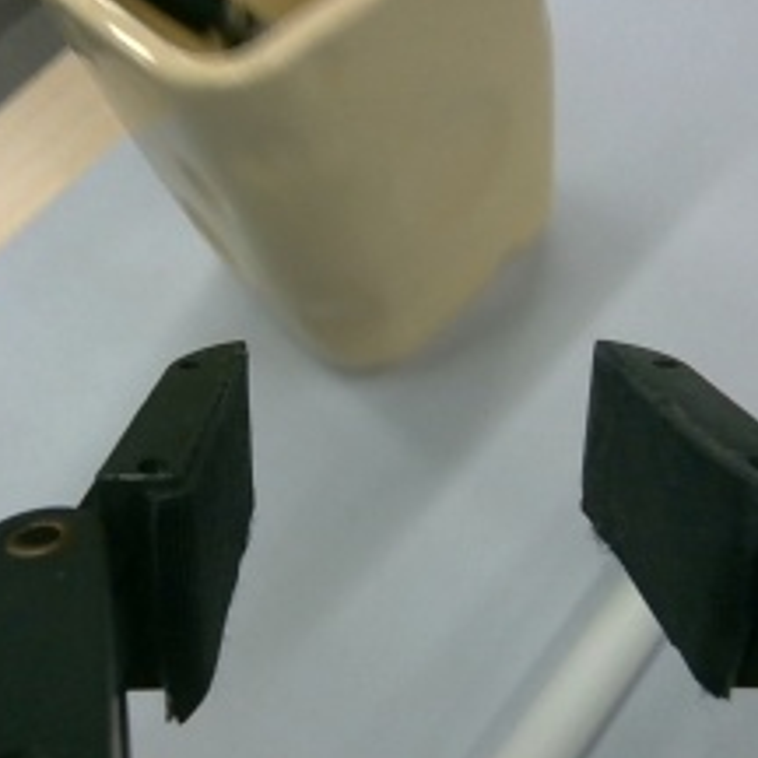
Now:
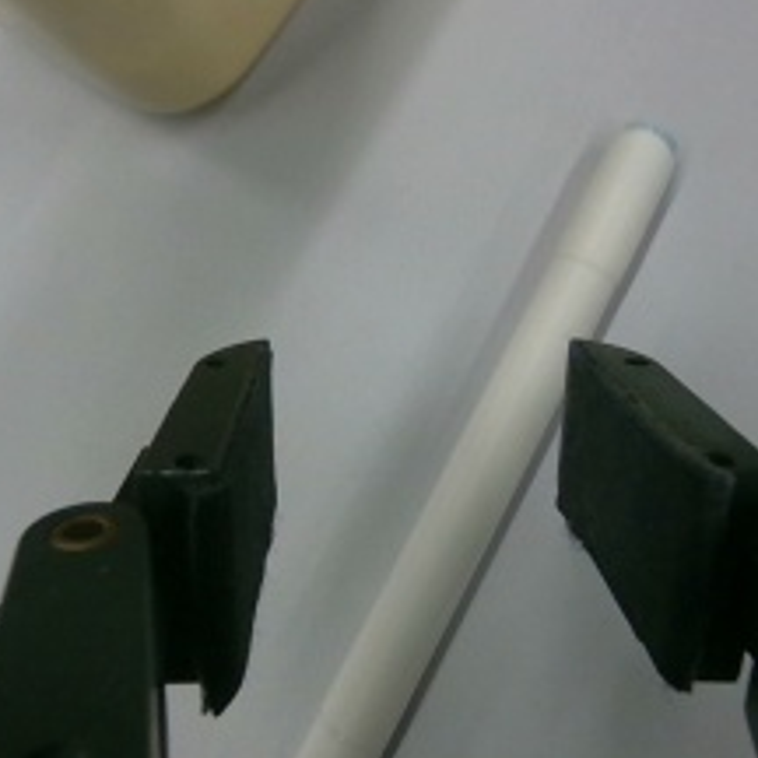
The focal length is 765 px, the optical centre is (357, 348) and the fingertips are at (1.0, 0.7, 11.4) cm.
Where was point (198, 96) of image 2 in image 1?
[374, 355]
